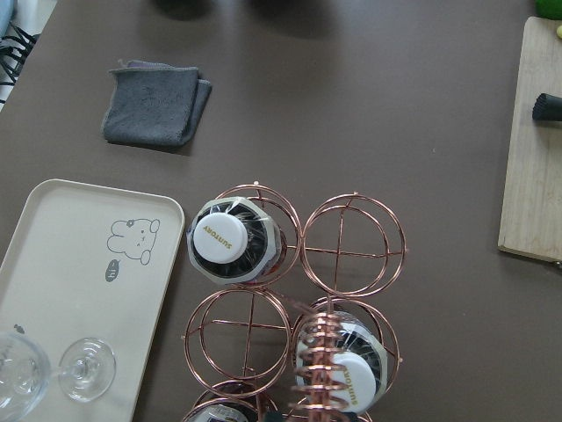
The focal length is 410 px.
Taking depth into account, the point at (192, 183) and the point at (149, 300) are 158 mm apart.
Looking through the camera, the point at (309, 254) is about 497 mm away.
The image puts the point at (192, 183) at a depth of 540 mm.
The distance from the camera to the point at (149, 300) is 497 mm.
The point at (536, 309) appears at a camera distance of 453 mm.
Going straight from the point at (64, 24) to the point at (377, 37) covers 487 mm.
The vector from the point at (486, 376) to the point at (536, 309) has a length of 94 mm.
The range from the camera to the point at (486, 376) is 438 mm.
